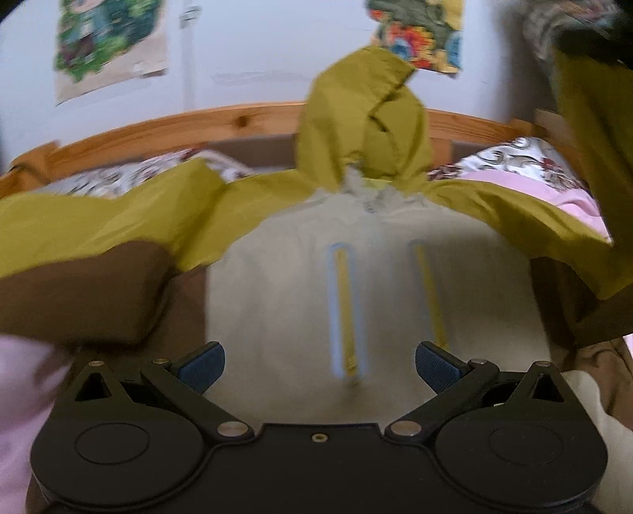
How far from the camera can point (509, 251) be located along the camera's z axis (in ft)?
1.095

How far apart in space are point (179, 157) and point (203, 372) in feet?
1.350

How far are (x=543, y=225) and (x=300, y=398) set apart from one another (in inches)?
13.95

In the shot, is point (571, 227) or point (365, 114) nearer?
point (571, 227)

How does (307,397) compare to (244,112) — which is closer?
(307,397)

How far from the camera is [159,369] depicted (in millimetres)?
83

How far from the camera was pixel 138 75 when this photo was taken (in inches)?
14.85

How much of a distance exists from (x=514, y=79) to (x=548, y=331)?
633 mm

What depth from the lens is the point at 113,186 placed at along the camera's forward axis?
0.323 meters

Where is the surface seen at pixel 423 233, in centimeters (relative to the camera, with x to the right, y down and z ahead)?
(13.3, -5.0, 36.5)

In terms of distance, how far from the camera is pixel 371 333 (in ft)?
0.923

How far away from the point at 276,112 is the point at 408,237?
290mm

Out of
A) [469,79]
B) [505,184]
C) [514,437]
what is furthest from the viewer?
[469,79]

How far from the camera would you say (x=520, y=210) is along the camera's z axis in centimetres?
32.2

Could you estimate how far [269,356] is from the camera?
0.259m

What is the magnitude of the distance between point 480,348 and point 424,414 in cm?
24.3

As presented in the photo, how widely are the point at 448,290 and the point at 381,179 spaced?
0.218 m

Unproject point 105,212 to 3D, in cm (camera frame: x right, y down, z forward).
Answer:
(-24.2, -6.7, 26.3)

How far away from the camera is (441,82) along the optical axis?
0.497 meters

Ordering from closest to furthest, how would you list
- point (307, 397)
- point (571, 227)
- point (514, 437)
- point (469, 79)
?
point (514, 437) → point (307, 397) → point (571, 227) → point (469, 79)

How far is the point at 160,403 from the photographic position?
7.2 centimetres

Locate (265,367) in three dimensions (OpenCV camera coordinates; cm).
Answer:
(-4.8, 8.4, 25.0)
